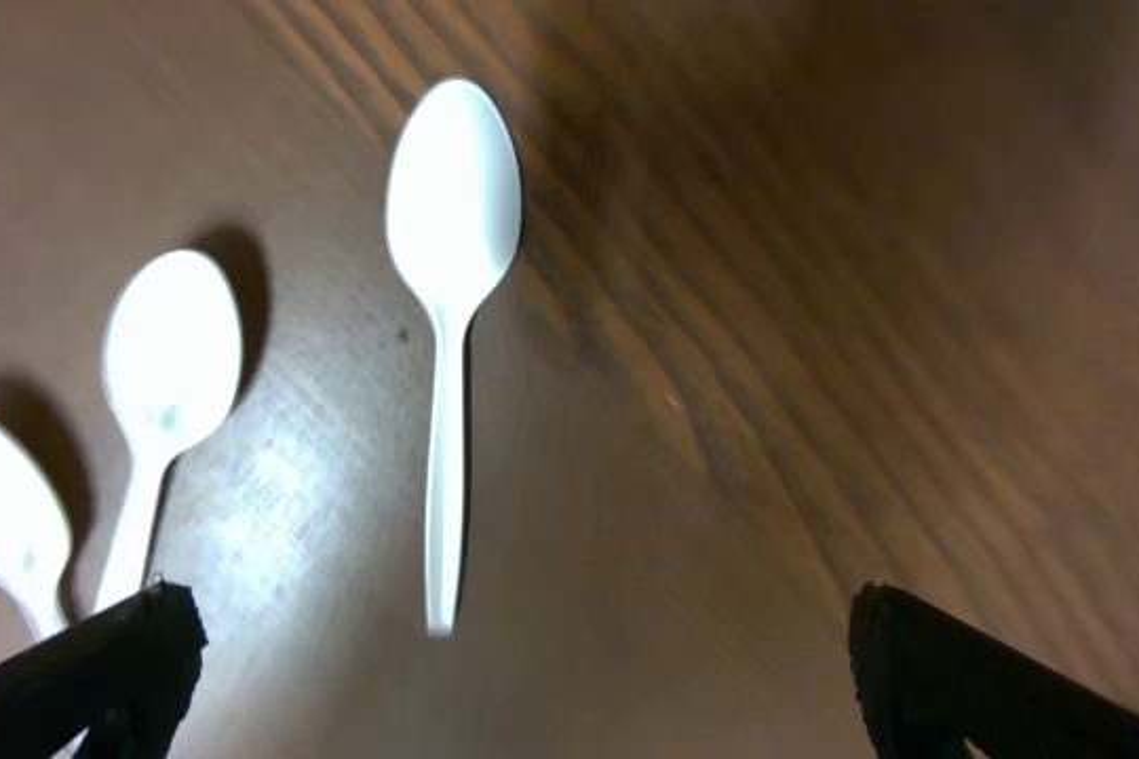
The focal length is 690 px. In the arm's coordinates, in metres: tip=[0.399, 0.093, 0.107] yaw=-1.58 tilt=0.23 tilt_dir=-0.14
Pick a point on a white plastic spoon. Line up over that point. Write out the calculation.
White plastic spoon: pixel (454, 192)
Going straight down, the gripper lands at: (503, 402)
Gap right in the picture ≈ -0.014 m
Gap up in the picture ≈ 0.062 m
Picture right, in the arm's axes = (cos(yaw), sin(yaw)) = (cos(-1.58), sin(-1.58)) = (-0.009, -1.000)
Picture up, in the arm's axes = (-sin(yaw), cos(yaw)) = (1.000, -0.009)
Move = gap right × picture right + gap up × picture up = -0.014 × (-0.009, -1.000) + 0.062 × (1.000, -0.009) = (0.062, 0.013) m
Target = tip + move = (0.399, 0.093) + (0.062, 0.013) = (0.461, 0.106) m
Length of the move = √(0.062² + 0.013²) = 0.063 m
Lined up already (within 0.02 m)? 0.063 ≥ 0.02, so no
